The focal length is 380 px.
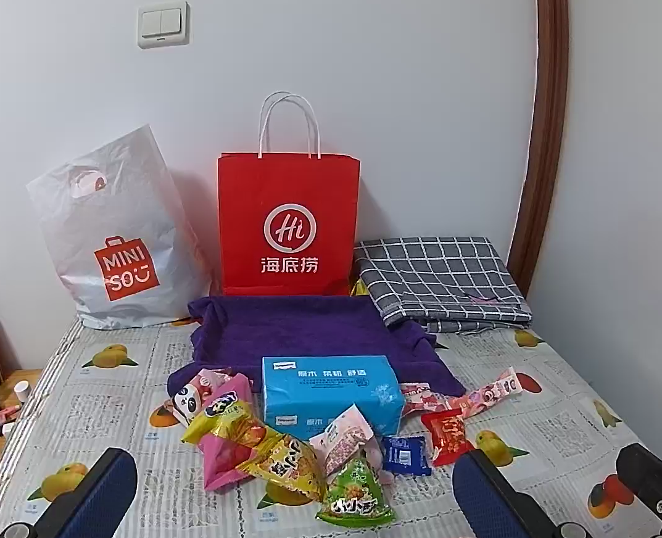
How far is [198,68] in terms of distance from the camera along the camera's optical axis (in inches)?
22.50

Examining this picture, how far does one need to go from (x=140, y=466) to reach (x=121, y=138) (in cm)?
41.6

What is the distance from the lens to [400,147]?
0.720 metres

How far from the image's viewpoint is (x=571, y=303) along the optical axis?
2.400 feet

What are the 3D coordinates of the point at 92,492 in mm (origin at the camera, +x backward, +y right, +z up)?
(-65, -57, -51)

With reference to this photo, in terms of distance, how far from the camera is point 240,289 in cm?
63.6

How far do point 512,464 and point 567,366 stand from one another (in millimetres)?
307

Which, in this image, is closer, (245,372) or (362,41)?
(245,372)

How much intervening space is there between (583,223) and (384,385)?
61.9 centimetres

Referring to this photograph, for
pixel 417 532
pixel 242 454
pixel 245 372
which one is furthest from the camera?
pixel 245 372

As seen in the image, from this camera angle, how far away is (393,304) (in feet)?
2.023

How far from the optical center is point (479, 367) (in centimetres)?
55.6

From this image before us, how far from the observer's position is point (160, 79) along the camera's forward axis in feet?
1.839

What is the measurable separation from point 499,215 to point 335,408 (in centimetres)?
66.2

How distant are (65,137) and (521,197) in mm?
971

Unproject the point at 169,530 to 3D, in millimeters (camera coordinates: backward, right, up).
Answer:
(-254, -142, -227)

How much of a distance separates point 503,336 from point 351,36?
61.9cm

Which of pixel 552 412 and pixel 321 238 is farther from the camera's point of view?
pixel 321 238

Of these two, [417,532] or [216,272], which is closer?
[417,532]

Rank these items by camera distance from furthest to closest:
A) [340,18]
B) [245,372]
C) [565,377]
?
1. [340,18]
2. [565,377]
3. [245,372]

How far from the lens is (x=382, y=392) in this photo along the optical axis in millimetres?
395

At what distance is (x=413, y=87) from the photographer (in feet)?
2.215

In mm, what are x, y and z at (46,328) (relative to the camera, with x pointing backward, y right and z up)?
(-665, -628, -103)
